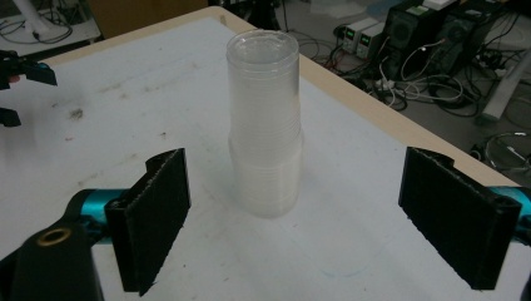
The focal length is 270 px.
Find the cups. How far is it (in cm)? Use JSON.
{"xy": [264, 126], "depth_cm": 20.2}
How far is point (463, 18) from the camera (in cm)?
121.5
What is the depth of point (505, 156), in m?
1.148
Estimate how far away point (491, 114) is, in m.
1.235
